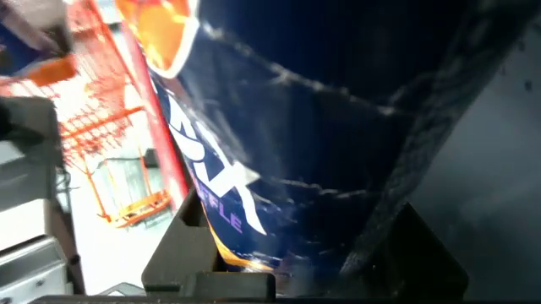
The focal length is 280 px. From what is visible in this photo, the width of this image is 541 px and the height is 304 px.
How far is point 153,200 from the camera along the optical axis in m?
1.203

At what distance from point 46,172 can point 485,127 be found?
49.5 cm

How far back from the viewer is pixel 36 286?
301 millimetres

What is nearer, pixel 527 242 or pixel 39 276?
pixel 527 242

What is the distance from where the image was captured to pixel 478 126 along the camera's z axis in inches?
9.33

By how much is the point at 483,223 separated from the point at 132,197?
50.95 inches

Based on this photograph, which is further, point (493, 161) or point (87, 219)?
point (87, 219)

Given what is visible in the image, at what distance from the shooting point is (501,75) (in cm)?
24.8

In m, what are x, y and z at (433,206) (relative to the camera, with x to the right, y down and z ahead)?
(0.125, 0.042, 0.210)

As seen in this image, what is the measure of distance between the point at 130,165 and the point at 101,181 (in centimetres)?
15.7

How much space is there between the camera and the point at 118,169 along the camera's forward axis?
4.295ft

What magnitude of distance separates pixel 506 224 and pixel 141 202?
125.5 cm

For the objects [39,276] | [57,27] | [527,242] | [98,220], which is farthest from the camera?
[98,220]

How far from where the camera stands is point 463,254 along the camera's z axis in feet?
0.627

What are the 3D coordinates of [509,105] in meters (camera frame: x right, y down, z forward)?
(0.212, -0.040, 0.241)

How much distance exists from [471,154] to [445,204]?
0.173 ft

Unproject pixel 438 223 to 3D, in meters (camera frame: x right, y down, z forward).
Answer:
(0.126, 0.054, 0.204)

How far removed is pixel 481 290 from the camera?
0.596 ft

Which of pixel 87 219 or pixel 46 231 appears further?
pixel 87 219

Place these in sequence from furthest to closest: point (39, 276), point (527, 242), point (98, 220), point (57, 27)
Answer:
point (98, 220)
point (57, 27)
point (39, 276)
point (527, 242)

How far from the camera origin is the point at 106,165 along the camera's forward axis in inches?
52.64

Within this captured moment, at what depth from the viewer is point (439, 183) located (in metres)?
0.217

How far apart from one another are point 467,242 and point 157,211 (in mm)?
1214
